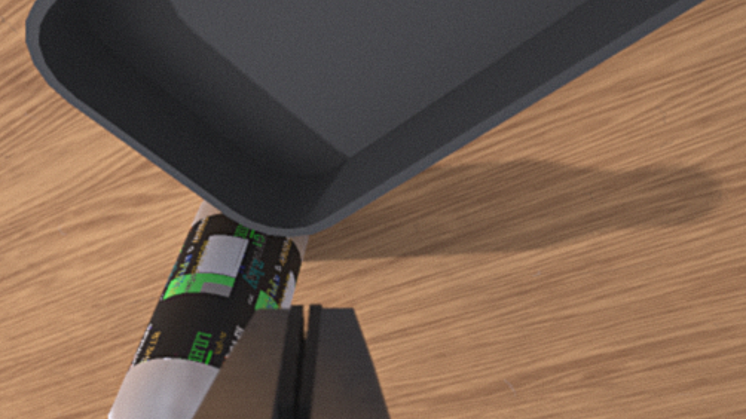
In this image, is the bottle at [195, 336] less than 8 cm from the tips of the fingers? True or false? false
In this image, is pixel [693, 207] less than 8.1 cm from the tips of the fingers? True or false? false
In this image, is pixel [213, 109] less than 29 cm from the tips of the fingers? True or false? true
